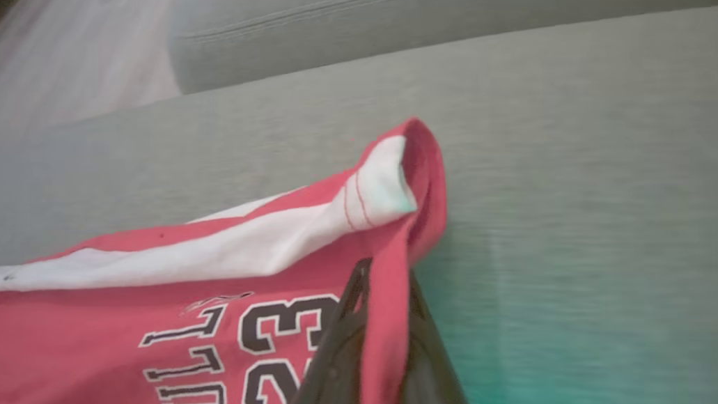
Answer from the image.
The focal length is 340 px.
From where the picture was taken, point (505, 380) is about 9.2 cm away.
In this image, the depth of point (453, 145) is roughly 14.4 cm.
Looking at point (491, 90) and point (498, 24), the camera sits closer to point (491, 90).
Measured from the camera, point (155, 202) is 17.9 cm away.
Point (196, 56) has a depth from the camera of 35.7 cm.
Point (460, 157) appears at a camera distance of 13.9 cm.
